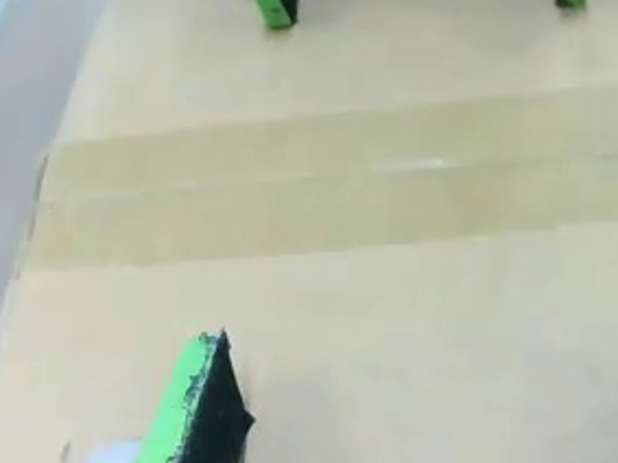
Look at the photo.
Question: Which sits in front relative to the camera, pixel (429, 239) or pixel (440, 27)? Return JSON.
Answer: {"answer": "pixel (429, 239)"}

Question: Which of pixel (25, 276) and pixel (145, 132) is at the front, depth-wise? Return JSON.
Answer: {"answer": "pixel (25, 276)"}

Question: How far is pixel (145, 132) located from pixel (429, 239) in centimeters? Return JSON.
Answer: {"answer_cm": 9.1}

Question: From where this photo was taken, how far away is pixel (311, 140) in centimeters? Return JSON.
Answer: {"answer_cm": 21.1}

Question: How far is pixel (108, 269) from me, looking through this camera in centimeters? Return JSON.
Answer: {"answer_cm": 19.4}

